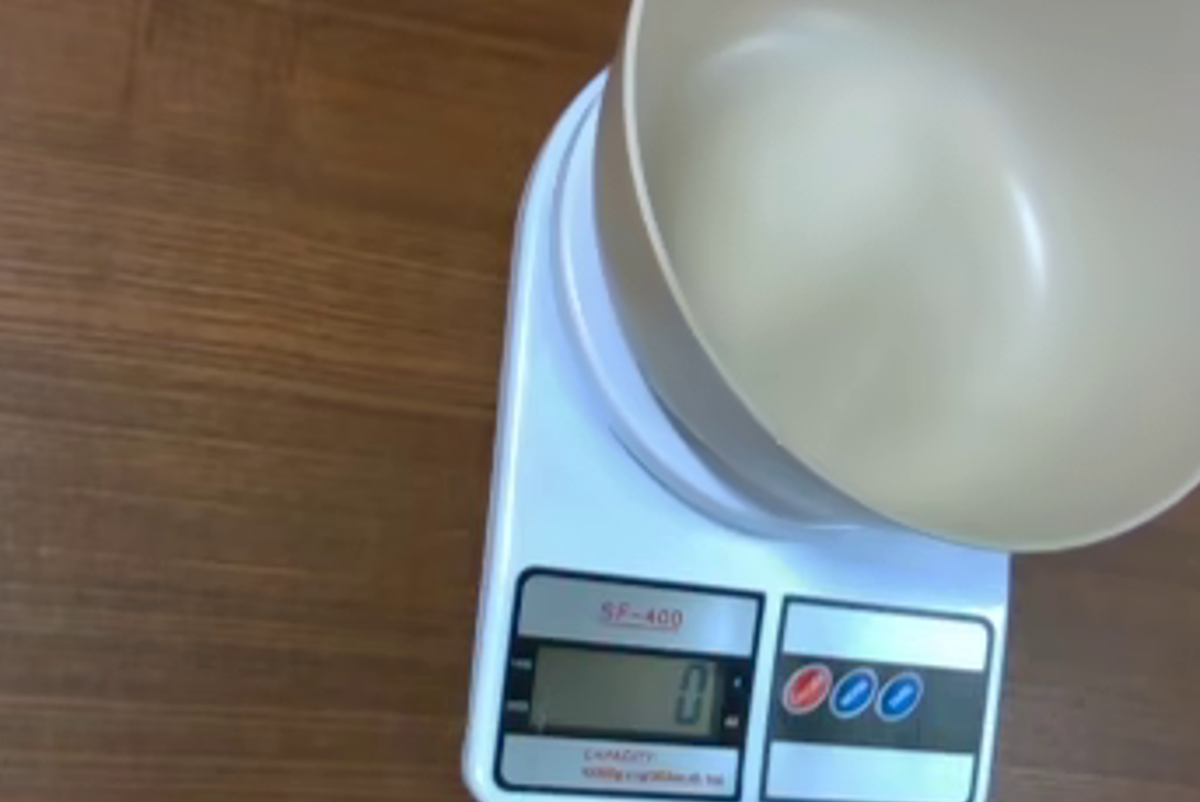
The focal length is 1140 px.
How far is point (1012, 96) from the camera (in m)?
0.300
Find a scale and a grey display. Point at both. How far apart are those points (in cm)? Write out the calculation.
Scale: pixel (736, 649), depth ≈ 29.6 cm
Grey display: pixel (610, 691), depth ≈ 28.6 cm
Gap across the image ≈ 3.5 cm
Depth gap = 29.6 − 28.6 = 1.0 cm
Straight-line distance = √(gap across the image² + depth gap²) = √(3.5² + 1.0²) = 3.6 cm
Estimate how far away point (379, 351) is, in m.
0.297
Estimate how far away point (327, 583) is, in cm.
28.6
